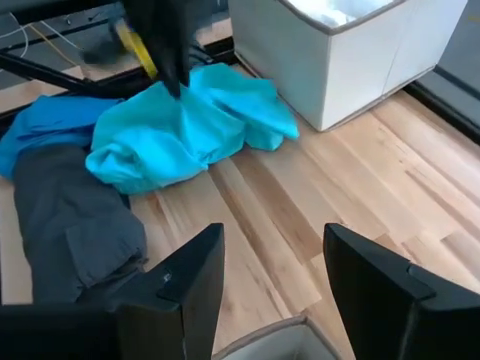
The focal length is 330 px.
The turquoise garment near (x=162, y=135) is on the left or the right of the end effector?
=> left
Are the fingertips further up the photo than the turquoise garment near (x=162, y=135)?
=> no
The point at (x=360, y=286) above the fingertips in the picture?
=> no
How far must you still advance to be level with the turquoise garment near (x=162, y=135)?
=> 386 millimeters
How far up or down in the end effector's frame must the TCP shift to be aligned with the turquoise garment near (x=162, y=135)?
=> 51 millimeters down
